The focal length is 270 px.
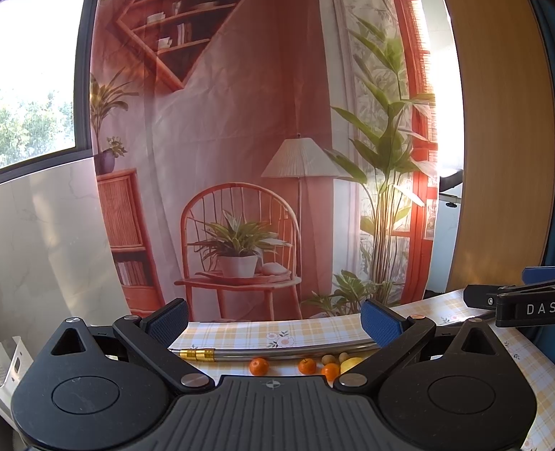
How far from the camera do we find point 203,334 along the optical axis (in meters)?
0.601

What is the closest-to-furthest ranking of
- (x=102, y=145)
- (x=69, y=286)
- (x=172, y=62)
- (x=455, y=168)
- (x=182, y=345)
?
(x=182, y=345) → (x=172, y=62) → (x=102, y=145) → (x=455, y=168) → (x=69, y=286)

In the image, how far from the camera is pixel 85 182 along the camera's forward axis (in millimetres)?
949

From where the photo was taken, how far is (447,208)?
0.991 m

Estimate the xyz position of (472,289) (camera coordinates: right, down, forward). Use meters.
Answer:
(0.154, 0.049, 0.166)

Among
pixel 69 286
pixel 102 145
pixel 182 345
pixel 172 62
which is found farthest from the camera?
pixel 69 286

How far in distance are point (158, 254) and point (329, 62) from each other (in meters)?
0.863

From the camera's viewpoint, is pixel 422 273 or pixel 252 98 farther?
pixel 422 273

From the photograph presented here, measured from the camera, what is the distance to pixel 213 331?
61.5 centimetres

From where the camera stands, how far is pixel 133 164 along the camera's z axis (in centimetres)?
80.2

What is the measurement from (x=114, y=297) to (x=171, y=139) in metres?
0.839

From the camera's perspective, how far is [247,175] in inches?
32.08

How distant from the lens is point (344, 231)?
0.867 m

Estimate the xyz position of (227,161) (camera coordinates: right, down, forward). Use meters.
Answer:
(-0.152, -0.197, 0.803)

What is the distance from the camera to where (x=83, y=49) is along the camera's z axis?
2.734ft

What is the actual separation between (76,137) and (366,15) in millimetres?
1326

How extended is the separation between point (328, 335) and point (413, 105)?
2.416 feet

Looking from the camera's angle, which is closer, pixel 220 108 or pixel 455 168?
pixel 220 108

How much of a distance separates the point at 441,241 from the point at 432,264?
0.142 metres

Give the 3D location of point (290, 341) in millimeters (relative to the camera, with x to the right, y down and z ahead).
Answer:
(31, 262, 571)

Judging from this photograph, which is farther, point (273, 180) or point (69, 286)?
point (69, 286)

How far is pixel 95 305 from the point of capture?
41.31 inches

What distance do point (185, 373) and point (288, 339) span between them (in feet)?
1.854
